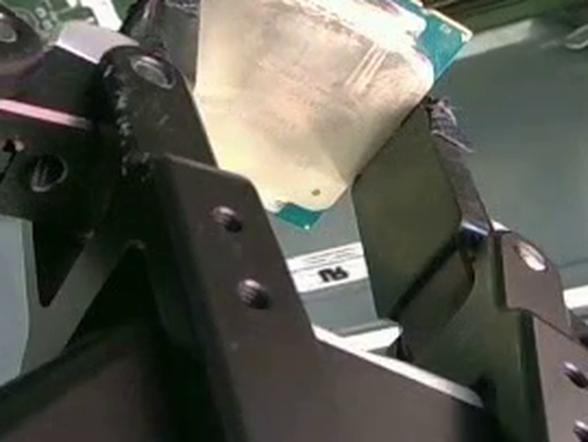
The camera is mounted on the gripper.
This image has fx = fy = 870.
So is pixel (565,336) further from the camera than 7.2 centimeters, would you say?
Yes
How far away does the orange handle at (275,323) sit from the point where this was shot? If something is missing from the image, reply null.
null
Is it pixel (125,72) or the cpu at (310,81) that's farther from the camera? If something is missing from the image, reply null.
The cpu at (310,81)
